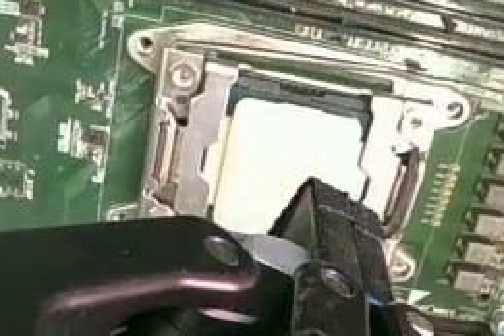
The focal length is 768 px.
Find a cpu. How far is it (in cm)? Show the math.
Position in the image: (284, 157)
Edges: (221, 160), (358, 180)
Span in pixels = √((358 - 221)² + (180 - 160)²) = 138 px
True span ≈ 4.2 cm
Distance = focal length × true span / span in pixels = 768 × 4.2 / 138 = 23.4 cm
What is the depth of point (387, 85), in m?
0.228
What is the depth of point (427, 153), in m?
0.240
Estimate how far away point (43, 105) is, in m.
0.227
